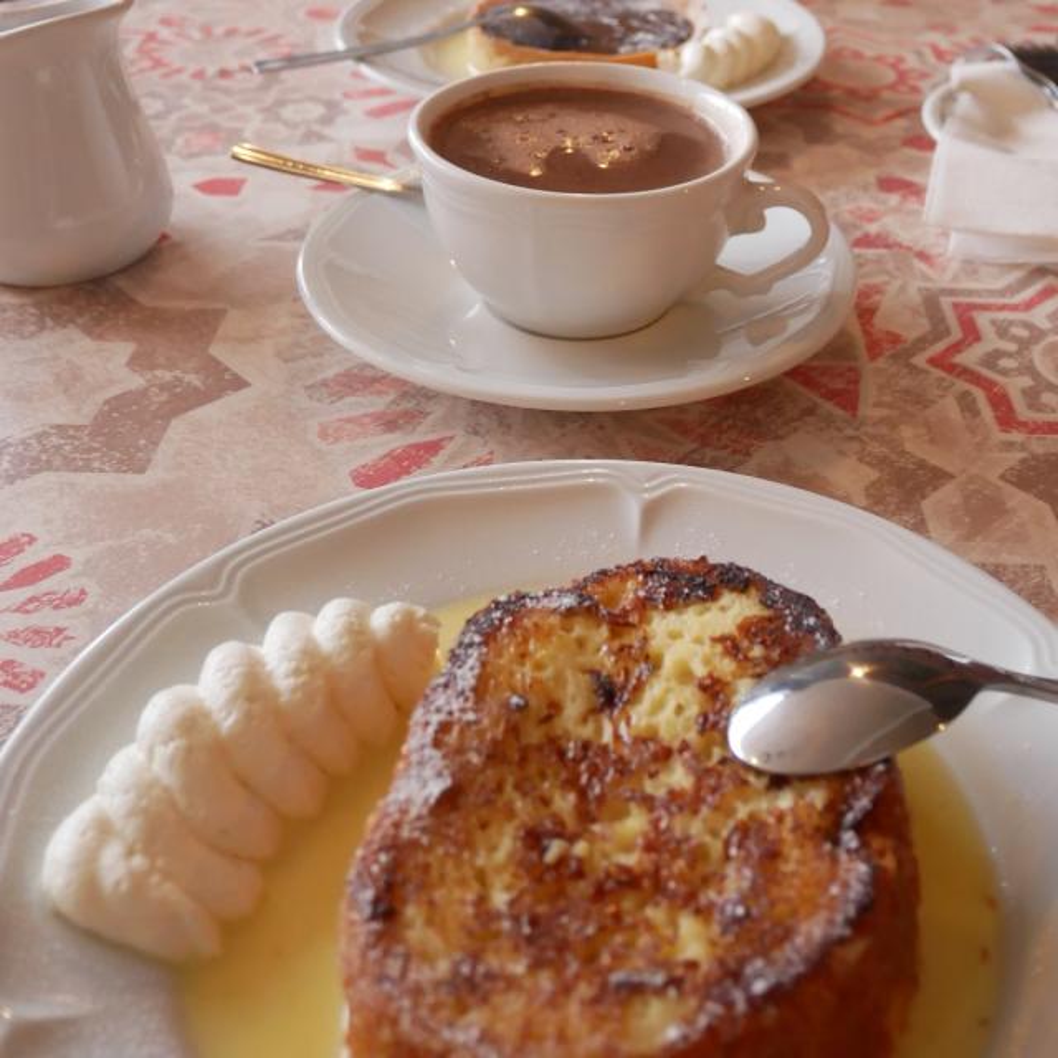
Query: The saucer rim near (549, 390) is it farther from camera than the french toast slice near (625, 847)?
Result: Yes.
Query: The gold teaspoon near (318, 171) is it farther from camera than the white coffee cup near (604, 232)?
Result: Yes.
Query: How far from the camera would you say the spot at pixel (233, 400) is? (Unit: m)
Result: About 0.50 meters from the camera.
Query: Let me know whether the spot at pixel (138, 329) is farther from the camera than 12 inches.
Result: Yes.
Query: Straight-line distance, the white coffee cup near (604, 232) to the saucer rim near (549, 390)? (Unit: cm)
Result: That's roughly 4 centimeters.
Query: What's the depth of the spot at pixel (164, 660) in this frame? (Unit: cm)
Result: That's 40 centimeters.
